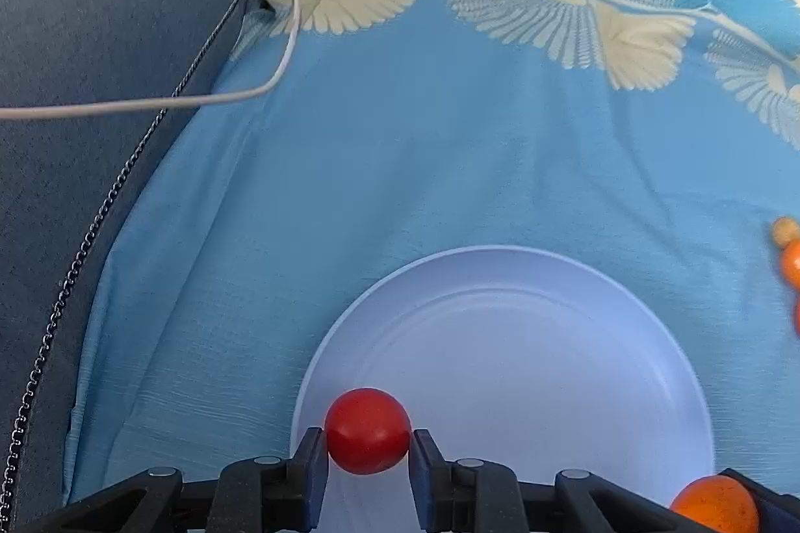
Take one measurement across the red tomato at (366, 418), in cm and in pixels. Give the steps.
Actual span: about 2.6 cm
Opposite edges: (362, 388), (373, 472)
Span in the image = sqrt((373 - 362)^2 + (472 - 388)^2) = 85 px
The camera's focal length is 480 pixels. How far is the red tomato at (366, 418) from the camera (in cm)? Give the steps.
Distance from the camera = focal length * actual span / span in the image = 480 * 2.6 / 85 = 14.7 cm
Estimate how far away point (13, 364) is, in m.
0.174
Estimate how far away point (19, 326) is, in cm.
17.7
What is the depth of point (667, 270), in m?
0.258
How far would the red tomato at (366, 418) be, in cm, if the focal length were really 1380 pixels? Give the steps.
Distance from the camera = focal length * actual span / span in the image = 1380 * 2.6 / 85 = 42.2 cm
